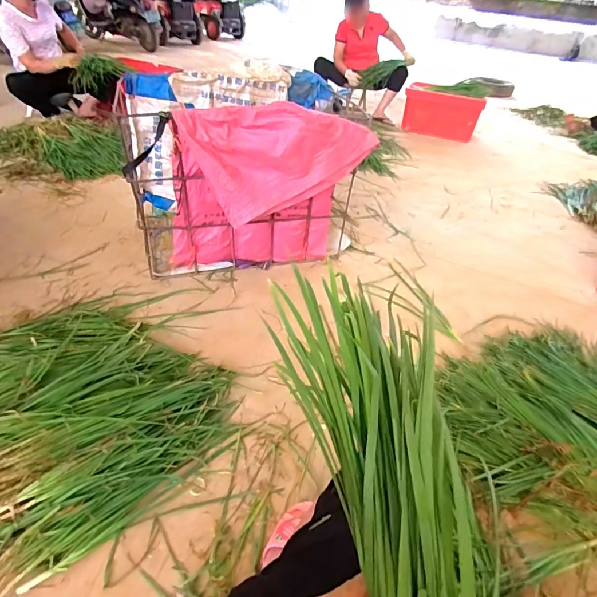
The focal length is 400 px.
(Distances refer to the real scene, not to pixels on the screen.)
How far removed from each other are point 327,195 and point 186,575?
122.0cm

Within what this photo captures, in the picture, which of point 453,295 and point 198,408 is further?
point 453,295

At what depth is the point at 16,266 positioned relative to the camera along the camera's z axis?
4.793 ft

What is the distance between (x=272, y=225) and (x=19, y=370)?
90.5cm

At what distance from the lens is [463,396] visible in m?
1.141

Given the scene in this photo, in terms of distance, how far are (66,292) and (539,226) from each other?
7.485ft

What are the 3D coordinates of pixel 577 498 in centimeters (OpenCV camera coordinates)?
(64.4, 46.3, 92.4)

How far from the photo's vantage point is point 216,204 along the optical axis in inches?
53.99

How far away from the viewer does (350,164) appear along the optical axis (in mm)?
1373

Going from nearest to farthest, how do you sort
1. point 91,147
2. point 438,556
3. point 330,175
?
point 438,556, point 330,175, point 91,147

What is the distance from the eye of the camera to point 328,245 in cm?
167.7

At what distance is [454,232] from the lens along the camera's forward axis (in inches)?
79.89

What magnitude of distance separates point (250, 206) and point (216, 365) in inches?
20.88

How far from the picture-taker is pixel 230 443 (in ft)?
3.278

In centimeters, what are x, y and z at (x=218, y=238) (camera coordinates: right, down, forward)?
(-29.0, -22.0, 145.7)

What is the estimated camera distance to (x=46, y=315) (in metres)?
1.284

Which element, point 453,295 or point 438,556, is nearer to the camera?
point 438,556

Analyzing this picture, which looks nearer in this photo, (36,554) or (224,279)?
(36,554)

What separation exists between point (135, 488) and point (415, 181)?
2230 millimetres

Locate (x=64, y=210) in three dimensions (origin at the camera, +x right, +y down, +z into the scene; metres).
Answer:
(-1.057, -0.397, 1.807)

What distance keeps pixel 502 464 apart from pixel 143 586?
83.4 centimetres

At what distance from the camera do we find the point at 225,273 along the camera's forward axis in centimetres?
152.0

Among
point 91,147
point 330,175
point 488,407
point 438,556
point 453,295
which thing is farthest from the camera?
point 91,147
